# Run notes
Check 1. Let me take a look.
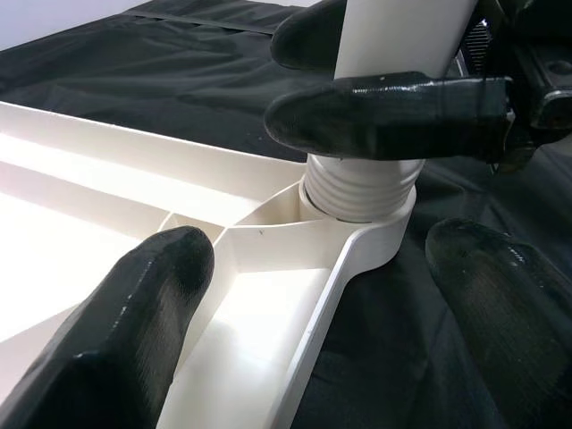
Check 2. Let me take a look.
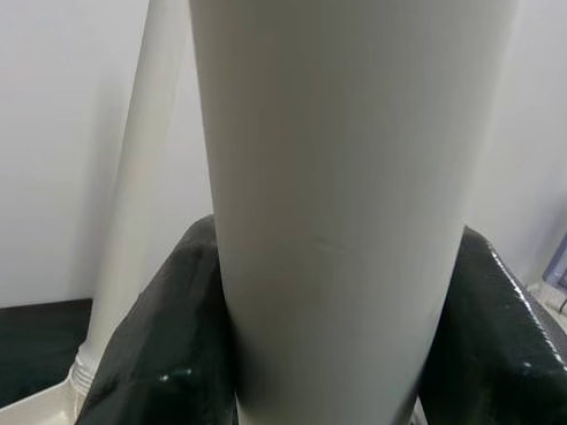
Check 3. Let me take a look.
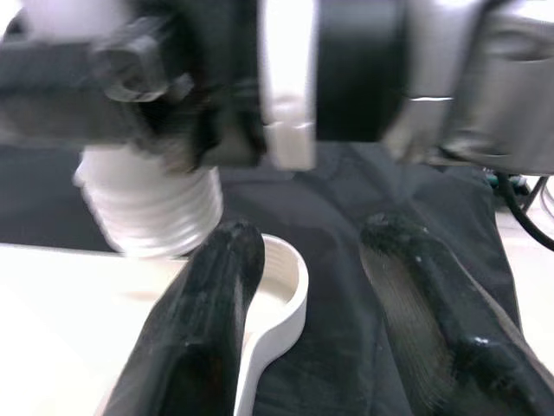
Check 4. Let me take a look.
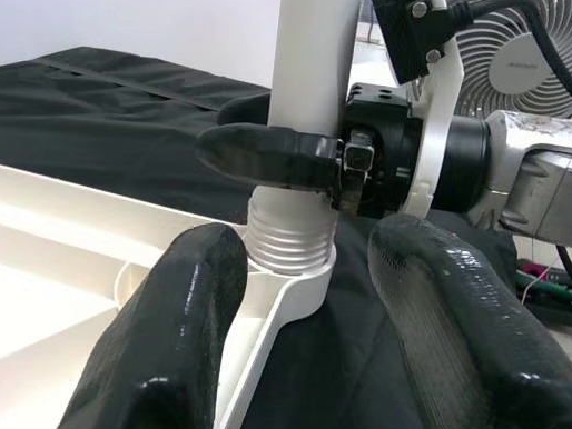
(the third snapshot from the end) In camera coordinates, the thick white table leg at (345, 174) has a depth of 5.4 centimeters.
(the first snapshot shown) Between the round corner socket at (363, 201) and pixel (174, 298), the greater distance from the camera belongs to the round corner socket at (363, 201).
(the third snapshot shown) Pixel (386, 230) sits 8.4 centimeters from the camera.
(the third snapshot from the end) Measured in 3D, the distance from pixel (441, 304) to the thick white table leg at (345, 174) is 2.5 centimeters.
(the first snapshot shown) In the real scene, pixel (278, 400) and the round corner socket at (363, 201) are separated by 8.2 centimeters, point to point.
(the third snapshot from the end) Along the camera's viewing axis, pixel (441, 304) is 6.5 centimeters out.
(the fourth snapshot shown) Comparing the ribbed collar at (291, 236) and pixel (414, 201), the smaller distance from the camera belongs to pixel (414, 201).
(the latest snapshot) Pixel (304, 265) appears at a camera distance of 25.6 centimeters.
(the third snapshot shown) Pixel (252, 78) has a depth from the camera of 7.5 centimeters.
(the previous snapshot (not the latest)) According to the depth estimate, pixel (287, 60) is 7.1 centimeters from the camera.
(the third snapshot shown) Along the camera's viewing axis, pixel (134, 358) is 6.0 centimeters out.
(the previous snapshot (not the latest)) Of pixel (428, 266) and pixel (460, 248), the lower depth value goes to pixel (428, 266).
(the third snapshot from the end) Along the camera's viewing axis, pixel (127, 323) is 6.1 centimeters out.
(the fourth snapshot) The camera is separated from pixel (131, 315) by 6.5 centimeters.
